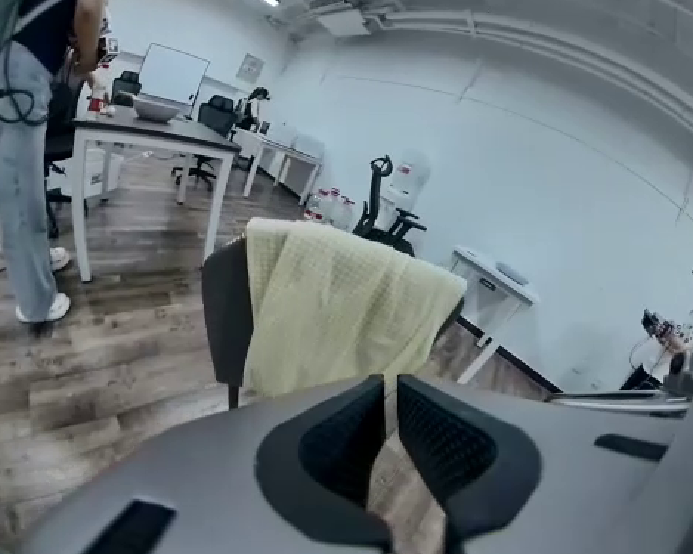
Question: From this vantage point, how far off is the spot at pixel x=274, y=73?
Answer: 3.68m

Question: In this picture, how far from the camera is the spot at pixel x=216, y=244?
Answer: 1.59m

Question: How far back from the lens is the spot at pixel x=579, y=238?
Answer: 1.21m

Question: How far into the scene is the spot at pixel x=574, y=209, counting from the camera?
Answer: 1.22m

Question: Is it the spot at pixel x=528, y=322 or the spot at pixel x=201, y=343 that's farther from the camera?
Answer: the spot at pixel x=528, y=322

